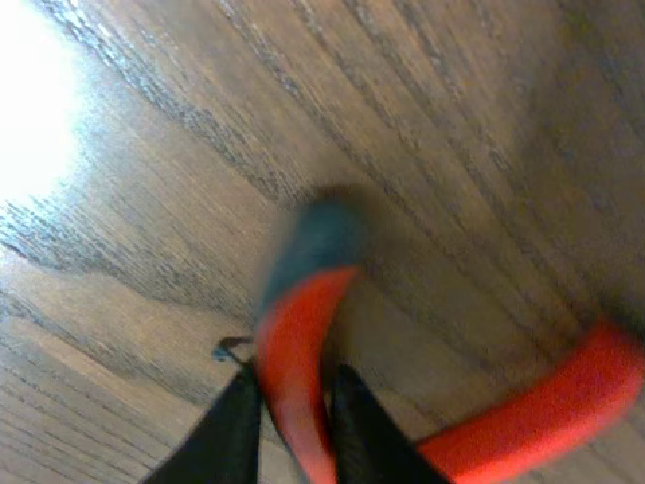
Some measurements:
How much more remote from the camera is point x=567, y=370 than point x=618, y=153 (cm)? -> 2.1
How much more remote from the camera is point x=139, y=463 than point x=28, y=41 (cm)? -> 4.3
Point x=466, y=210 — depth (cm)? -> 8.3
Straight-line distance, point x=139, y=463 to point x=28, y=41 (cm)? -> 9.4
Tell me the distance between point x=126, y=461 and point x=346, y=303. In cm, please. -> 6.8
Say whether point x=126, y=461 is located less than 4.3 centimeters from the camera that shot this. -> no
